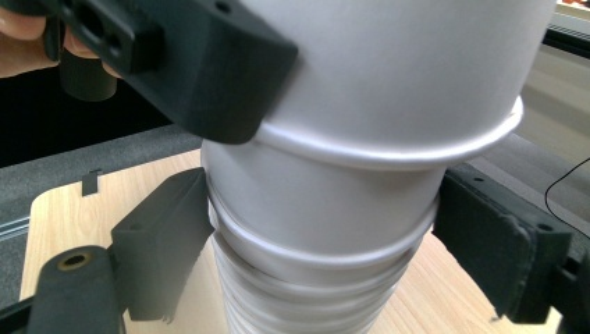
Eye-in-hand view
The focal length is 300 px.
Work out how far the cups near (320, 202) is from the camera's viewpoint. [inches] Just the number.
2.5
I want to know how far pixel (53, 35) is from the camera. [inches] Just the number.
4.8
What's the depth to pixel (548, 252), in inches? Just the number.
2.5
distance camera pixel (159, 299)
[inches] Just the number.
2.7
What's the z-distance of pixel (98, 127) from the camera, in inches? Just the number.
55.6
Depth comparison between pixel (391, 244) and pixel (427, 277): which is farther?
pixel (427, 277)
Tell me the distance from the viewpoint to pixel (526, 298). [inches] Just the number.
2.7
